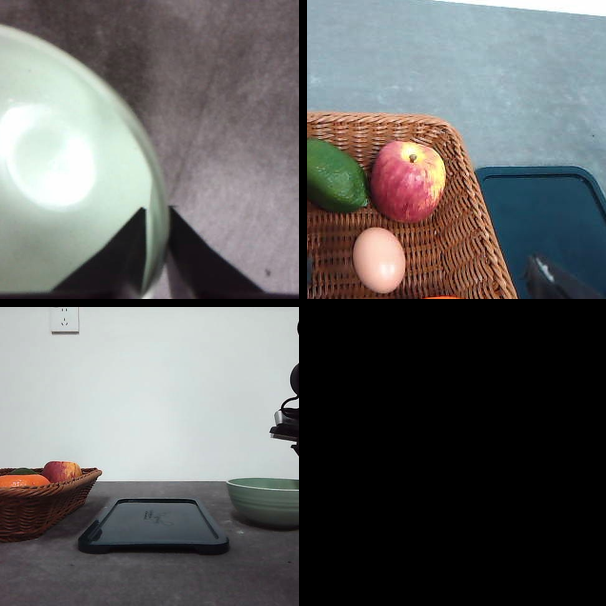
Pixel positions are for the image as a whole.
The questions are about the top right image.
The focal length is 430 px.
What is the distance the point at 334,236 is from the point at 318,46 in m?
0.292

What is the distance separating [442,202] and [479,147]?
12.5cm

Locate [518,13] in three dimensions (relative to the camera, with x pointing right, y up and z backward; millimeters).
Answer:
(107, 236, -776)

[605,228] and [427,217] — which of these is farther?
[605,228]

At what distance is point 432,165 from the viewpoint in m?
0.390

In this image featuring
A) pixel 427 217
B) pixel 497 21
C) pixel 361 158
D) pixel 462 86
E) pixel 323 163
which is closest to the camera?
pixel 323 163

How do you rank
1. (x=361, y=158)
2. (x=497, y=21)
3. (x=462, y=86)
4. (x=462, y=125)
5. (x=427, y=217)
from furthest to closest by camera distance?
(x=497, y=21), (x=462, y=86), (x=462, y=125), (x=361, y=158), (x=427, y=217)

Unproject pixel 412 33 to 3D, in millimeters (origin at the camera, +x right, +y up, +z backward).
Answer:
(-66, 173, -649)

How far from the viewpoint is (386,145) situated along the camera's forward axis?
1.316ft

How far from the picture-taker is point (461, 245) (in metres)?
0.399

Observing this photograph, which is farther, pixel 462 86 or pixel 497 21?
pixel 497 21

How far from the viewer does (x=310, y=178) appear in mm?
375

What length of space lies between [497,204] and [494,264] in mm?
127

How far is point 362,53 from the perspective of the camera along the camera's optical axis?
23.12 inches

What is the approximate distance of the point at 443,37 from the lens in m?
0.665

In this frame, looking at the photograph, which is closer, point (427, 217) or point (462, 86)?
point (427, 217)

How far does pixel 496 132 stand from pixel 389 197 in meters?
0.220

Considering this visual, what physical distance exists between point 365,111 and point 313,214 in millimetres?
163

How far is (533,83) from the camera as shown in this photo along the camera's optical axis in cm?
65.6

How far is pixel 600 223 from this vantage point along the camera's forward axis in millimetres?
512

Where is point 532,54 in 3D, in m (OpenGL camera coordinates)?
(0.119, 0.150, -0.704)

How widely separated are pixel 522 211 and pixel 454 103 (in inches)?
6.85

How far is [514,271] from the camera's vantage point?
0.435 meters
